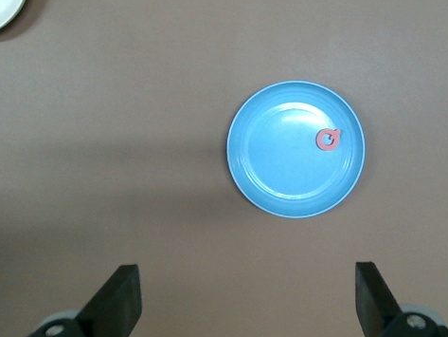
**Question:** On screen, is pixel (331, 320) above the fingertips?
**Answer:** No.

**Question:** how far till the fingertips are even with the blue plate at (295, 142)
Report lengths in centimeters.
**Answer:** Approximately 38 centimeters.

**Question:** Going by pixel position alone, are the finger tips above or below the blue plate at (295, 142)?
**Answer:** Below.

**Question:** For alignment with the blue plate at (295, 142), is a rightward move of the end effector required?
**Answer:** yes

